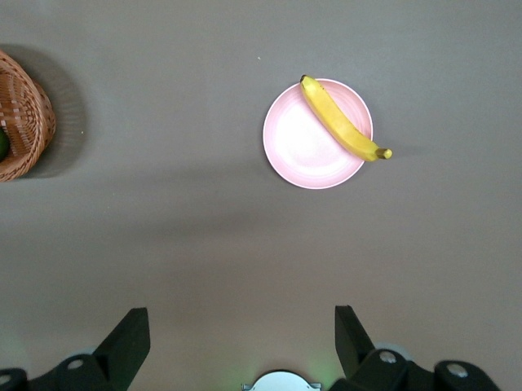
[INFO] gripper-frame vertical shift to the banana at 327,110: Up 0.162 m
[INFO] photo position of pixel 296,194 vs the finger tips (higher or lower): Higher
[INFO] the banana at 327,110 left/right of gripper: Right
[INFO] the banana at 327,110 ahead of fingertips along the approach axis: 0.392 m
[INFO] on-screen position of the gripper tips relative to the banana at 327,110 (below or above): Below
